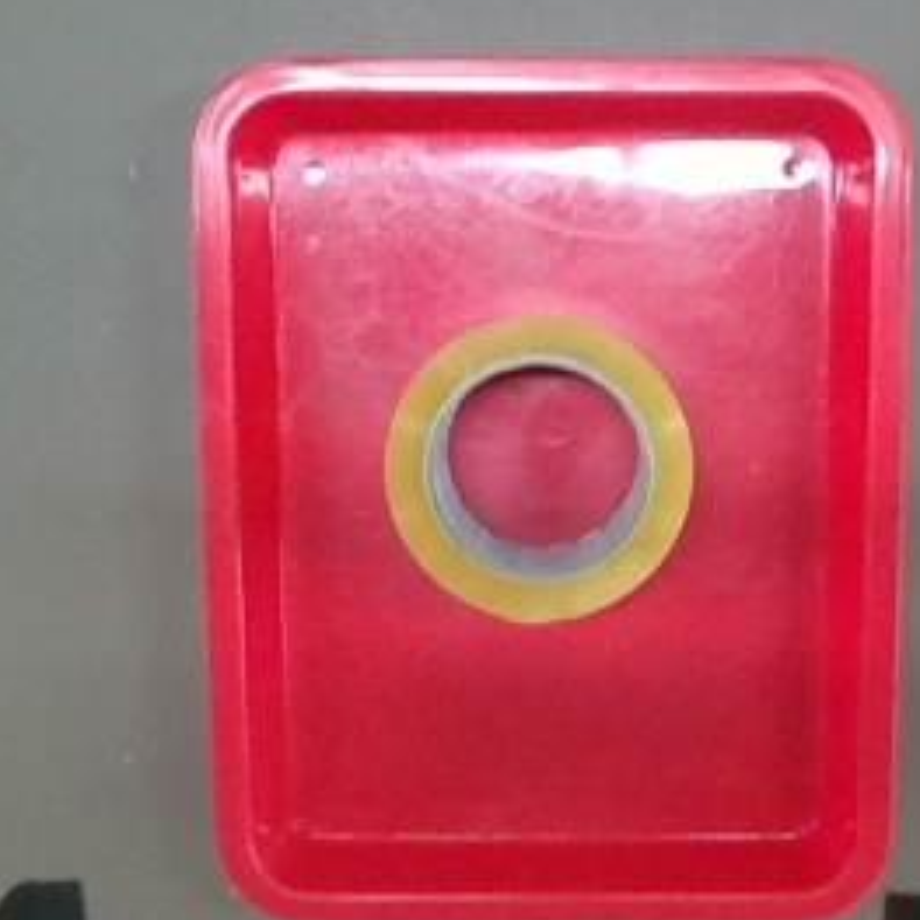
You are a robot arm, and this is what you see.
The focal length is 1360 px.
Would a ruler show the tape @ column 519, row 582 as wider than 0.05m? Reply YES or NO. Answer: YES
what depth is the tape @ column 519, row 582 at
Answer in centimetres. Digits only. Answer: 49.3
